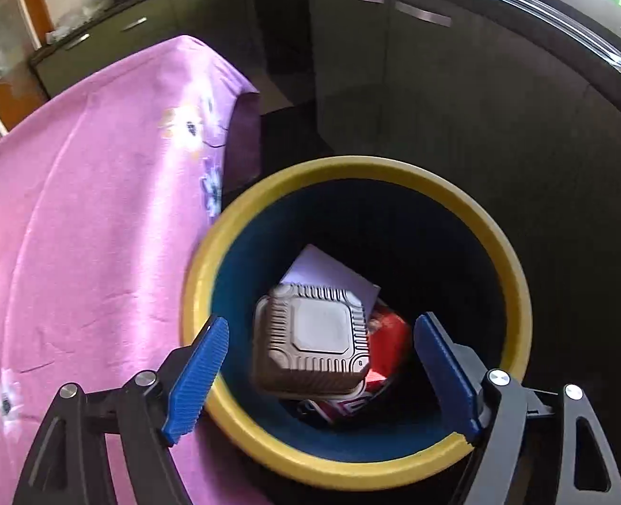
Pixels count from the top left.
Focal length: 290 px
> Point to the red packet.
[389, 345]
> Compute the depth of the point at [381, 286] in camera coordinates. [millimeters] Digits only.
301
> Do you see a yellow-rimmed bin anywhere? (Y/N)
Y
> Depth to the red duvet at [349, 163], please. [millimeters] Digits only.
not in this picture
